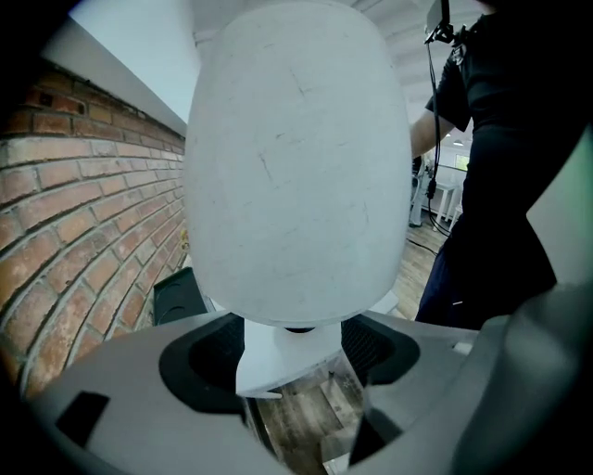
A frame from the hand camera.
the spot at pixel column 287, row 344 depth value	0.246 meters.
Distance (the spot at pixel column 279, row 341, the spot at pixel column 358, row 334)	0.254 meters.
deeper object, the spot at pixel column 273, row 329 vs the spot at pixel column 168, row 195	The spot at pixel column 168, row 195.
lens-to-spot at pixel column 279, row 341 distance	0.252 meters.
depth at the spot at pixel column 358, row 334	0.067 meters.
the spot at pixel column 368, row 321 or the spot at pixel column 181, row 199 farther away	The spot at pixel column 181, row 199.
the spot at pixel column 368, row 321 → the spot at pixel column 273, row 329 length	0.278 meters.
